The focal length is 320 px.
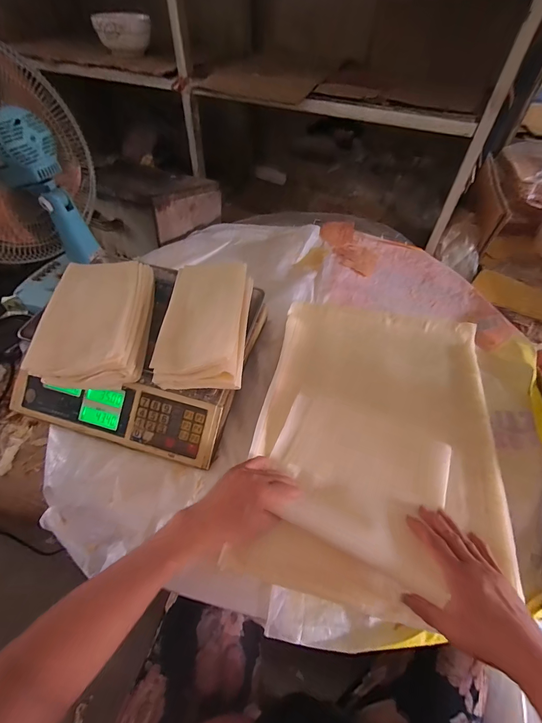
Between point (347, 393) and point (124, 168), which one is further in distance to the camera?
point (124, 168)

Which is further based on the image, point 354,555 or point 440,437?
point 440,437

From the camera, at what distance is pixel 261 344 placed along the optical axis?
635mm

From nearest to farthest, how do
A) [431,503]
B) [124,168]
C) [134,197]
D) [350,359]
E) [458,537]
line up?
[458,537]
[431,503]
[350,359]
[134,197]
[124,168]

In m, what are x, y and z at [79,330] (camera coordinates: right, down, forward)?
(-0.260, -0.042, 0.441)

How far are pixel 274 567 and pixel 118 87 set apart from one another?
1623 millimetres

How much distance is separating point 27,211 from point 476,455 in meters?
0.958

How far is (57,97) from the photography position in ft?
2.332

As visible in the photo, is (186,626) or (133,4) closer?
(186,626)

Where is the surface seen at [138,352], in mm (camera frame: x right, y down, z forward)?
(-188, -13, 458)

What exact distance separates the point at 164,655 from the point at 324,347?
519 millimetres

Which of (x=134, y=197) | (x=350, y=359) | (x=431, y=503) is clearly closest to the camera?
(x=431, y=503)

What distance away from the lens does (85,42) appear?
1353 millimetres

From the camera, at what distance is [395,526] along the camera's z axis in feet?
1.330

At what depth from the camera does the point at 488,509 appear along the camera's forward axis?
421mm

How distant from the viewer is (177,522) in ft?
1.161

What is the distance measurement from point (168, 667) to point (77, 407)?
0.379 meters

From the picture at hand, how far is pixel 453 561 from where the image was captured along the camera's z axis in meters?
0.350

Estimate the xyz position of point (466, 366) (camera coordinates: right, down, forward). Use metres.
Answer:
(0.342, 0.009, 0.566)

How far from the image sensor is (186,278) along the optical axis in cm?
55.5

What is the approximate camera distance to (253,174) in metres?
1.268

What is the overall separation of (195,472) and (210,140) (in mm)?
1374
